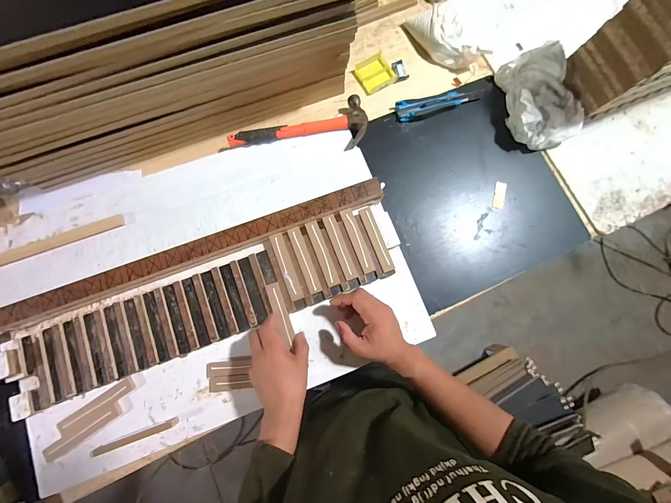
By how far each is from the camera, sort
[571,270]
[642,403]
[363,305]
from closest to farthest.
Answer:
1. [363,305]
2. [642,403]
3. [571,270]

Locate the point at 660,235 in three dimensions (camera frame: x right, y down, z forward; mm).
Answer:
(1577, -79, 1393)

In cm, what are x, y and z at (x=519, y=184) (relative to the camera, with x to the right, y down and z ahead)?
(34.5, -12.6, 54.0)

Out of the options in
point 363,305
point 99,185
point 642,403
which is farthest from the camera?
point 642,403

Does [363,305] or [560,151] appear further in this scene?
[560,151]

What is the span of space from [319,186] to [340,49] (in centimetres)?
22.1

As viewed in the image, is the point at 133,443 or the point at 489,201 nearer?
the point at 133,443

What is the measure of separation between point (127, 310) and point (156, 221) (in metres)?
0.148

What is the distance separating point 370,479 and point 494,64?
0.729 meters

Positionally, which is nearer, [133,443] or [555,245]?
[133,443]

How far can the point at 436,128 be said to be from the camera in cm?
55.7

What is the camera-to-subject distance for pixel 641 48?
0.429 meters

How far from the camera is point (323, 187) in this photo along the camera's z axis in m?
0.498

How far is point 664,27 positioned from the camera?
396 mm

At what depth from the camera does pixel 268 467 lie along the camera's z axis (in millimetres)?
316

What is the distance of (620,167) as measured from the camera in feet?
1.803

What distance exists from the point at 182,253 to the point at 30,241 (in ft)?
0.871

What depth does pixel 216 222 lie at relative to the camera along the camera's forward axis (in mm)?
476

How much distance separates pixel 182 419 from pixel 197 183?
1.252ft

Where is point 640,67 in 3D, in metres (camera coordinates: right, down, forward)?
(0.468, -0.282, 0.441)

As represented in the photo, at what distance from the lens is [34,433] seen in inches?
16.68

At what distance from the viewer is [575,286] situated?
4.404 feet

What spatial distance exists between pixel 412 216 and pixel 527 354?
116.4 cm
